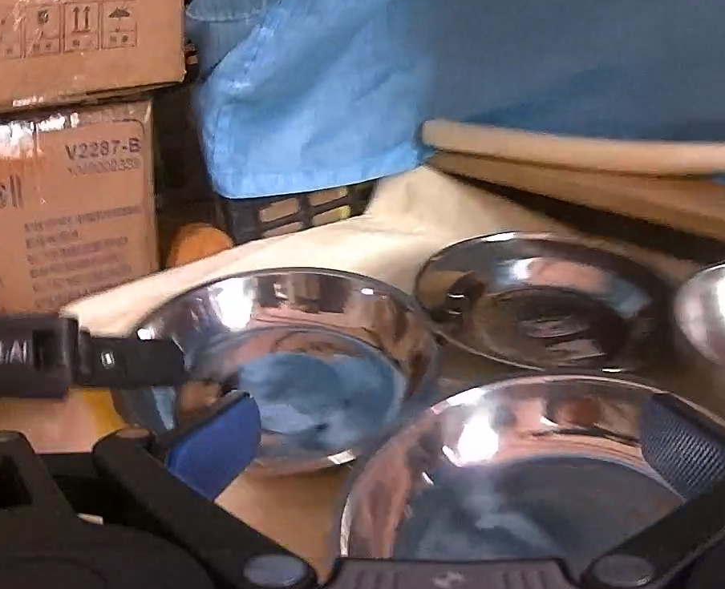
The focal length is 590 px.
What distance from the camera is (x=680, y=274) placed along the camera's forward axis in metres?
0.338

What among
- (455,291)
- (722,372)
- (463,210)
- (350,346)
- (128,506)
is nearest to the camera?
(128,506)

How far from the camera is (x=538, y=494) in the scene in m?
0.214

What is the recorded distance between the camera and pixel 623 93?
0.366 m

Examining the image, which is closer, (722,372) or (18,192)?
(722,372)

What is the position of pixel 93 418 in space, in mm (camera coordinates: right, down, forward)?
(-142, 66, 285)

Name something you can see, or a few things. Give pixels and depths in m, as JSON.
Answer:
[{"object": "wooden ledge", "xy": [724, 211], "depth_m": 0.298}]

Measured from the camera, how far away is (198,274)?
373mm

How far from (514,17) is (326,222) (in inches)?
8.81

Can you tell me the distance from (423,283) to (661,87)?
212mm

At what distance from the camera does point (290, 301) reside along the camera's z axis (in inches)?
13.29

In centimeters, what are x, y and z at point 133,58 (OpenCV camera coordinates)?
(-14.0, -13.6, 31.6)

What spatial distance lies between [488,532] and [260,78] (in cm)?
30.0

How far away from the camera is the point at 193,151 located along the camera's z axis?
416 mm

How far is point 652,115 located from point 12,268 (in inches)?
17.46

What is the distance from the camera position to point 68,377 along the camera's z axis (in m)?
0.158

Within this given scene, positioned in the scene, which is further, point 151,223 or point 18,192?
point 151,223

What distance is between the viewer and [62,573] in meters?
0.055
